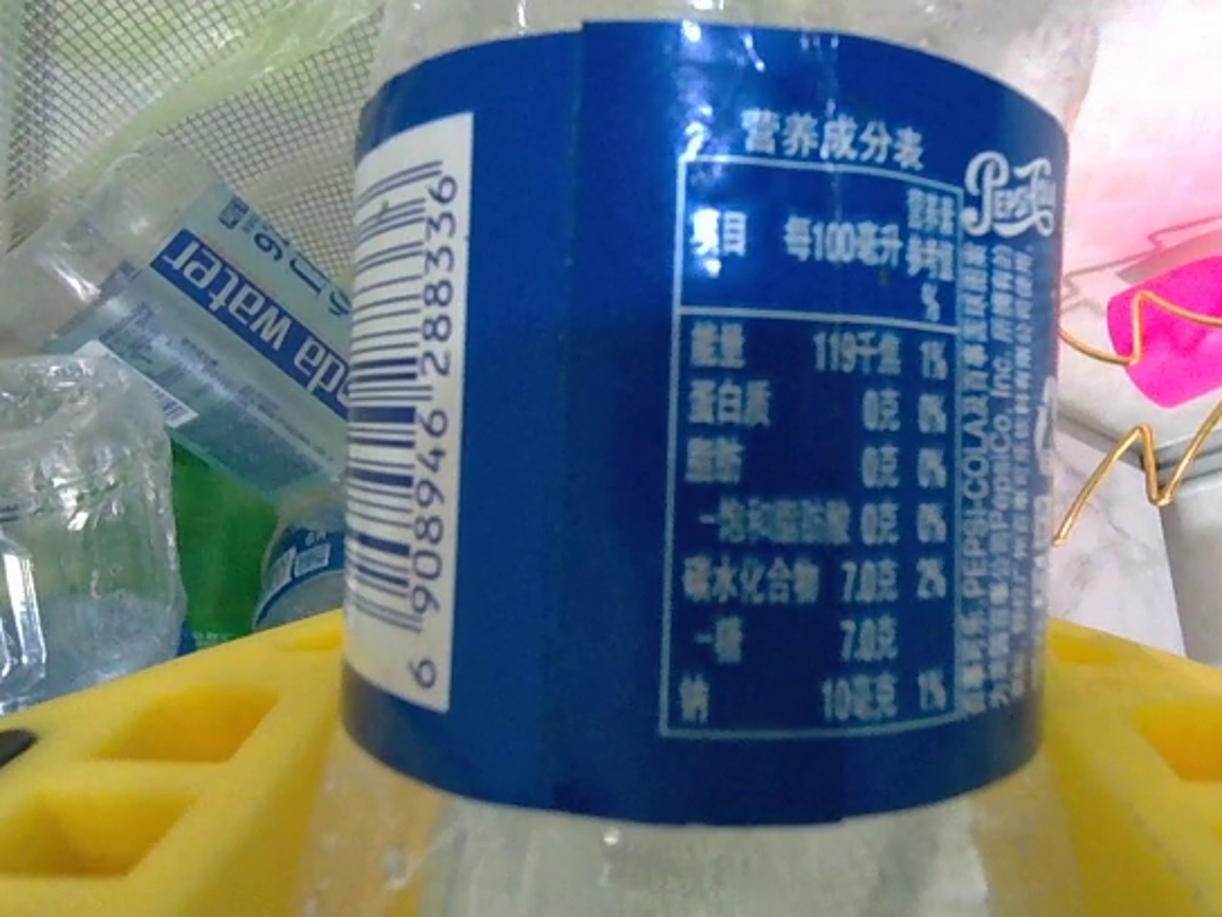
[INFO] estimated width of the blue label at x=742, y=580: 5 cm
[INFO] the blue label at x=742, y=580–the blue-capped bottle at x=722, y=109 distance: 3 cm
